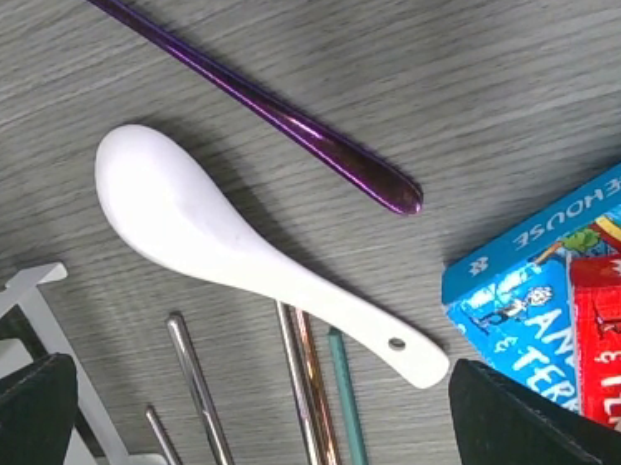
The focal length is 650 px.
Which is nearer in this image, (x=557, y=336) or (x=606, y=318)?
(x=606, y=318)

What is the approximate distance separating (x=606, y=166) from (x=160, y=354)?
6.68 inches

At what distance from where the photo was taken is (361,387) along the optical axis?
237 millimetres

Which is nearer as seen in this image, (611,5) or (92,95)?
(611,5)

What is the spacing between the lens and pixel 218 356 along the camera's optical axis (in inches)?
9.69

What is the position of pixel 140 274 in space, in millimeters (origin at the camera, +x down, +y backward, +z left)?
(16, -237, 63)

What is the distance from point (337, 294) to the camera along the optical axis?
21.5 centimetres

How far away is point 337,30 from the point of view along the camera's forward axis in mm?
185

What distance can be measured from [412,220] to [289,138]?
4.5 cm

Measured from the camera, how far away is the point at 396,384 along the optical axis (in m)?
0.234

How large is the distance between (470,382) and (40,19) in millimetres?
166

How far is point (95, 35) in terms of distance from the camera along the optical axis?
0.200m

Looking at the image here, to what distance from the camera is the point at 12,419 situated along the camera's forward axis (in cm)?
10.8

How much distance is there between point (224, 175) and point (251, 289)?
1.51 inches

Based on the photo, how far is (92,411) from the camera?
0.873ft

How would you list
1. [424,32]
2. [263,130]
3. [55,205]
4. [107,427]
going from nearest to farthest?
[424,32]
[263,130]
[55,205]
[107,427]

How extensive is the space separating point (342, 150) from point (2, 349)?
140mm

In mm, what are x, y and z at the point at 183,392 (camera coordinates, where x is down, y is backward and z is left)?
(65, -259, 52)

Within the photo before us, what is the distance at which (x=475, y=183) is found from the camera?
0.195 metres

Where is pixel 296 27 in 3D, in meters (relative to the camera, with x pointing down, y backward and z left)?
(-0.057, -0.187, 0.004)

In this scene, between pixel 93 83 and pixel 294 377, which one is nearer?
pixel 93 83

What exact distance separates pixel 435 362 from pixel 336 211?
2.45 inches

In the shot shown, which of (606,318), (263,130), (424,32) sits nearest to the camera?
(606,318)
